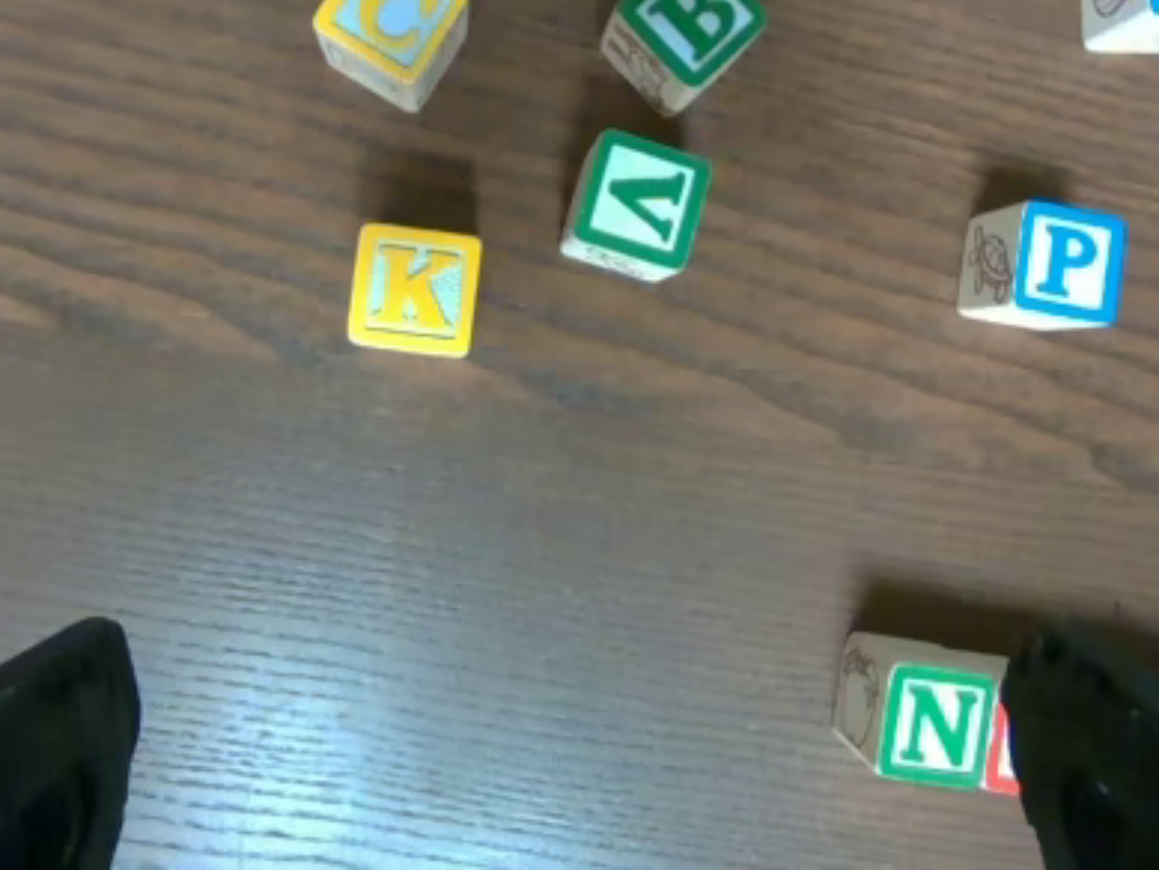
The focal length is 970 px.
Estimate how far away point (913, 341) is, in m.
0.286
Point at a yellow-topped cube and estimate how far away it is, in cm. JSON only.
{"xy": [415, 278], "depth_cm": 24.0}
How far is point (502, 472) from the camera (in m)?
0.271
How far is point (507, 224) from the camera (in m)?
0.273
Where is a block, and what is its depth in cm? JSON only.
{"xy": [692, 19], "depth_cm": 25.1}
